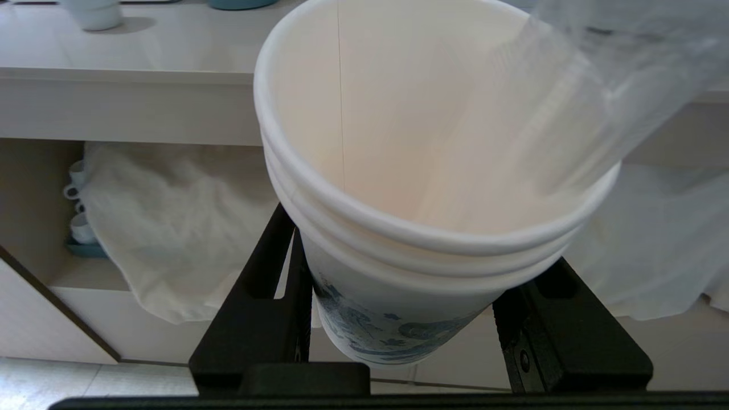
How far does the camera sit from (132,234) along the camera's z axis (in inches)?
30.10

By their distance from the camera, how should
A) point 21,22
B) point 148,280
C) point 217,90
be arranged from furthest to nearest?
point 148,280 > point 21,22 > point 217,90

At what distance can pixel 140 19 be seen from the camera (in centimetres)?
55.6

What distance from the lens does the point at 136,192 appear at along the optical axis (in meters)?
0.754

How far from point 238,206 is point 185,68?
33.0cm

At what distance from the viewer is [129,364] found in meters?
1.052

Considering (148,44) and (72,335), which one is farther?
(72,335)

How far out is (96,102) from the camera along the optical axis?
46.0cm

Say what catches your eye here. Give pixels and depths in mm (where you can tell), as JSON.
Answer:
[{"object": "cup", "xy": [398, 171]}, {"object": "white cloth", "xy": [171, 228], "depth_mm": 755}]

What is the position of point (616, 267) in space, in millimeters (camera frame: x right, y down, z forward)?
(470, 119, 699)

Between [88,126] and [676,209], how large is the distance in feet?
2.991

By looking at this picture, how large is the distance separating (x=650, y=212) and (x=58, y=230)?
1.175 m

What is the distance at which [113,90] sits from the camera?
0.447m

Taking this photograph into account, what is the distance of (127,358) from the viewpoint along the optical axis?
40.44 inches

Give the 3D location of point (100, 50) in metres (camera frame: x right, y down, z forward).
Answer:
(-0.337, -0.194, 0.469)

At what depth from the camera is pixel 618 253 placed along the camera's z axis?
2.245 ft

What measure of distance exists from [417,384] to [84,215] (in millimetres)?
894

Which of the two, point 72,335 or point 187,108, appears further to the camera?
point 72,335
